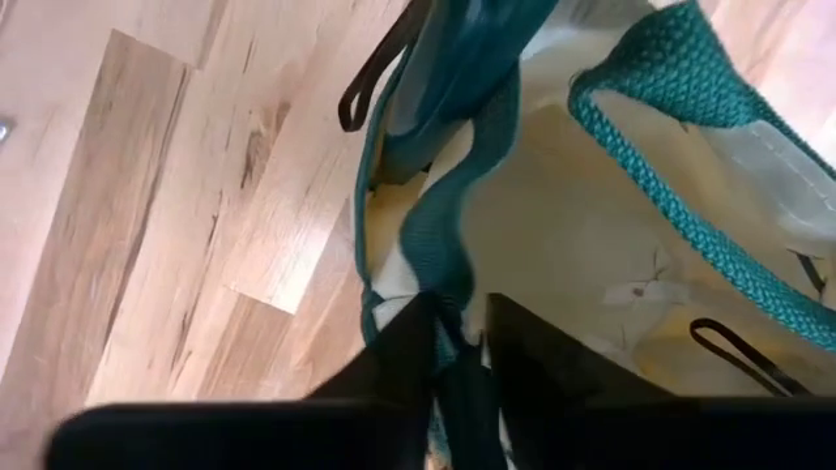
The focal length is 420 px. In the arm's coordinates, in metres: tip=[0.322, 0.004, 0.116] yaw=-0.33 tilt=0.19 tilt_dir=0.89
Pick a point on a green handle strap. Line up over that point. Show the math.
Green handle strap: at (450, 282)
Spot straight below the gripper: (466, 307)
Offset right in the picture ≈ -0.005 m
Offset up in the picture ≈ 0.010 m
Picture right, in the arm's axes = (cos(yaw), sin(yaw)) = (cos(-0.33), sin(-0.33)) = (0.946, -0.324)
Picture up, in the arm's axes = (-sin(yaw), cos(yaw)) = (0.324, 0.946)
Move = offset right × picture right + offset up × picture up = -0.005 × (0.946, -0.324) + 0.010 × (0.324, 0.946) = (-0.001, 0.011) m
New position = tip + move = (0.322, 0.004) + (-0.001, 0.011) = (0.321, 0.015) m
Length of the move = √((-0.001)² + 0.011²) = 0.011 m
Lined up to begin with (within 0.02 m)? 0.011 < 0.02, so yes
